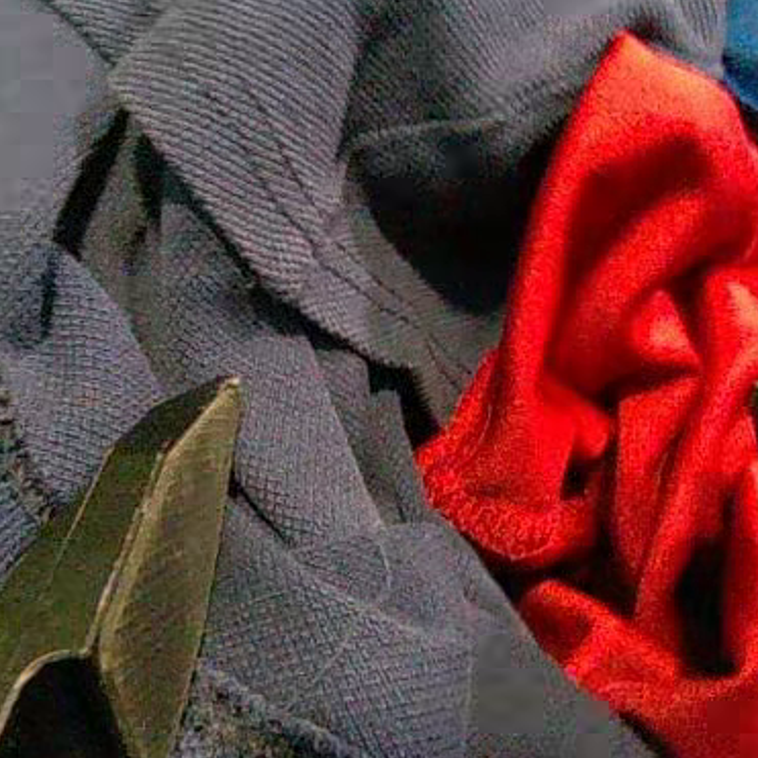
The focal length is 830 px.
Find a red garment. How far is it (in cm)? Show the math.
Location: (650, 352)
Edges: (634, 719), (698, 72)
Size in the image = √((698 - 634)² + (719 - 72)²) = 650 px
Real size ≈ 9.7 cm
Distance = focal length × real size / size in the image = 830 × 9.7 / 650 = 12.4 cm
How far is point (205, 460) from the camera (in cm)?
8.5
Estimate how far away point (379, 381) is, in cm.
14.1
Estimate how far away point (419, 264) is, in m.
0.146
